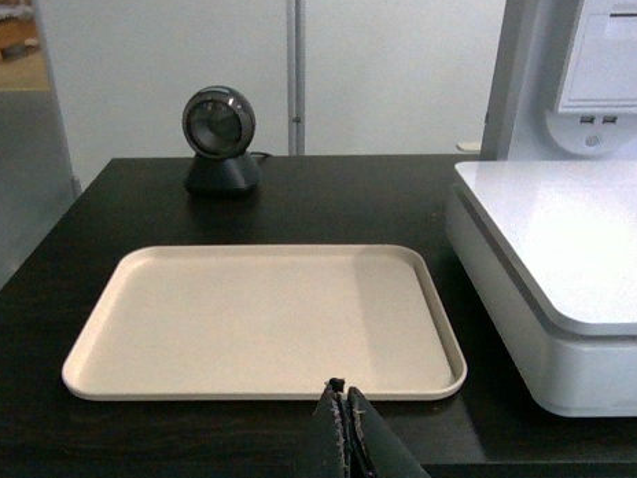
Do you think the point at 422,301 or the point at 264,367 is closer to the camera?
[A] the point at 264,367
[B] the point at 422,301

A

Do you think the point at 249,433 or the point at 626,43 is closer to the camera?
[A] the point at 626,43
[B] the point at 249,433

B

Do you think the point at 470,214 or the point at 449,440 is closer to the camera?
[A] the point at 449,440
[B] the point at 470,214

A

How far apart, point to point, are the point at 249,433 and the point at 422,301?
[A] 21.1 centimetres
[B] 14.7 centimetres

A

If you measured straight from the point at 449,440 to the point at 626,43 with a ruler, what would you get?
[A] 30.8 centimetres
[B] 21.1 centimetres
[C] 44.9 centimetres

C

20 centimetres: is the point at 348,374 farther than that from the camera?
[A] Yes
[B] No

A

How long would a straight line from the point at 470,214 to the point at 348,374 be?
[A] 19.2 centimetres
[B] 34.3 centimetres
[C] 61.3 centimetres
[D] 10.8 centimetres

A

